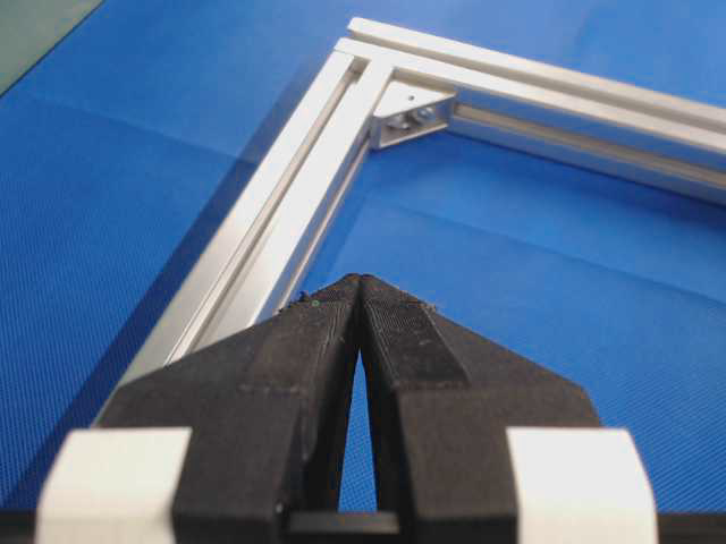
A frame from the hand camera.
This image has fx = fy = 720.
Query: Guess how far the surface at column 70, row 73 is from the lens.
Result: around 36.0 cm
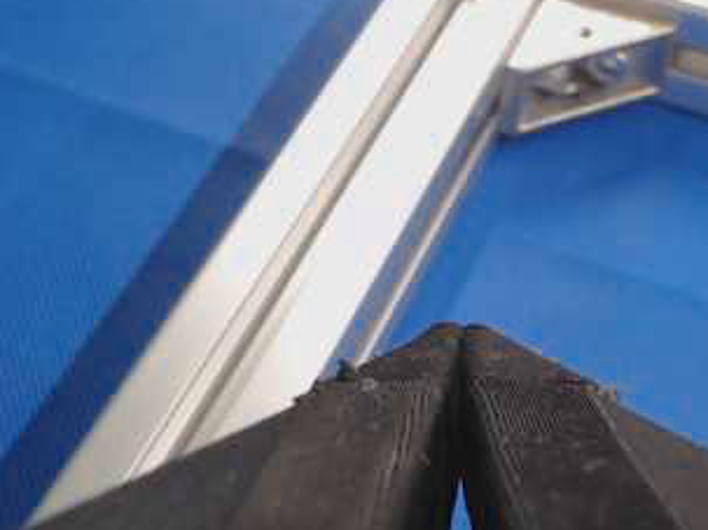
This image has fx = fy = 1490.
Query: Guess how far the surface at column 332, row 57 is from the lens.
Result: around 35.3 cm
